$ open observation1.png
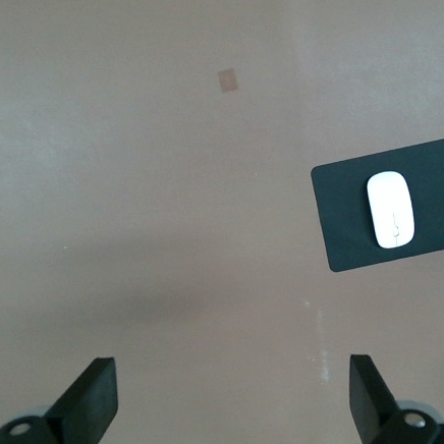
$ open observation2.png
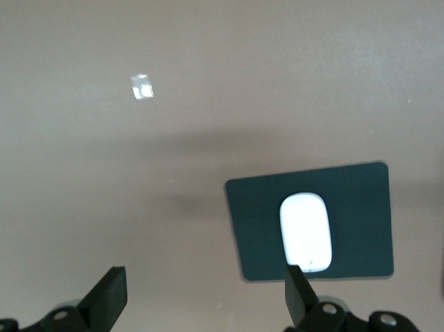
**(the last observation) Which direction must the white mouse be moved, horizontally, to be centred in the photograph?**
left

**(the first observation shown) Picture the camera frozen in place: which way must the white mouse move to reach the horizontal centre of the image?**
left

